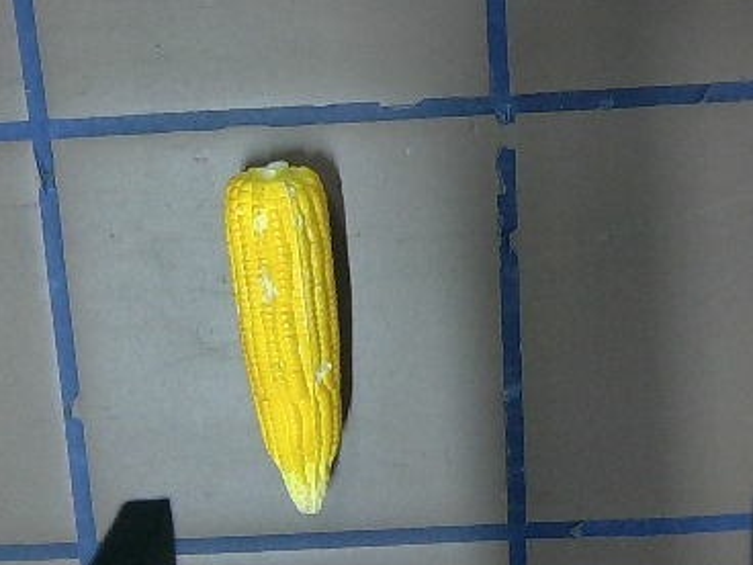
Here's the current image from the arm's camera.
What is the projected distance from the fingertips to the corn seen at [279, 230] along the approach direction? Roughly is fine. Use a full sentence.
Counting only the direction the gripper points, the corn seen at [279, 230] is ahead of the jaw tips by 29 centimetres.
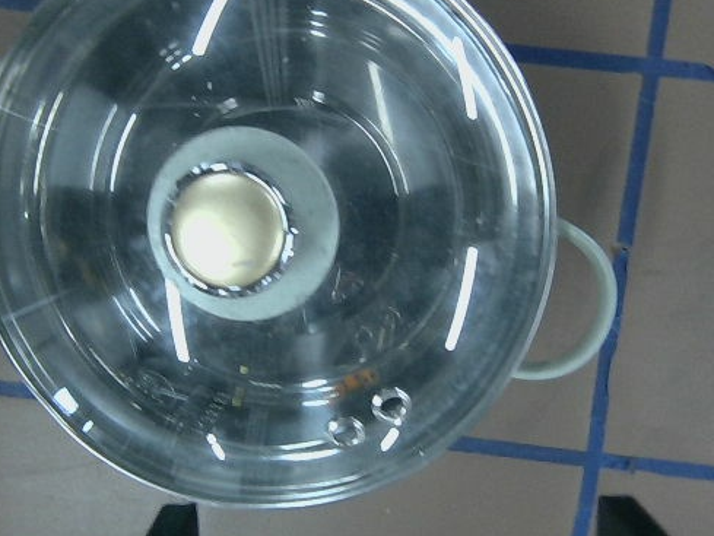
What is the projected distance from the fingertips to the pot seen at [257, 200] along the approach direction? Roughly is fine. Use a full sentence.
Counting only the direction the gripper points, the pot seen at [257, 200] is ahead of the jaw tips by 7 centimetres.
